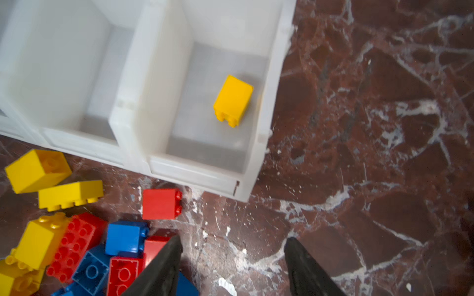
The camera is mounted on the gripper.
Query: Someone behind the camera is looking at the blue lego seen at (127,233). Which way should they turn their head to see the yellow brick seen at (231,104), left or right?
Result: right
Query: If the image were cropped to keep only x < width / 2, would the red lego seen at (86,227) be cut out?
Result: no
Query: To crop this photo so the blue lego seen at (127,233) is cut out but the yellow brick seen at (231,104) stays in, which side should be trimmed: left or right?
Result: left
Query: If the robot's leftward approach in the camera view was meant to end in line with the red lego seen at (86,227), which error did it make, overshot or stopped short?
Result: stopped short
